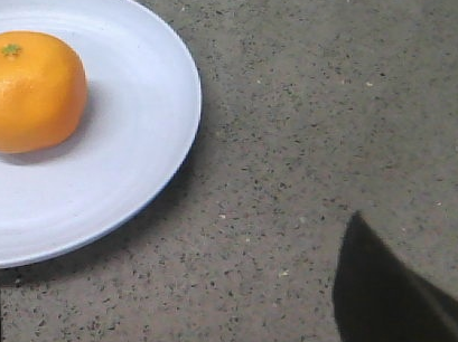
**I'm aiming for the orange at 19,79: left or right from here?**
left

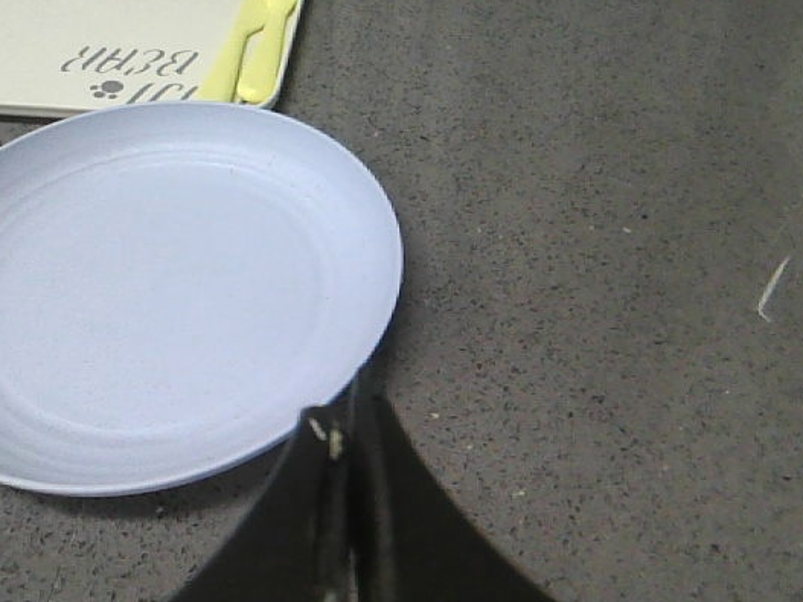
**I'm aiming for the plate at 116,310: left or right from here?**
left

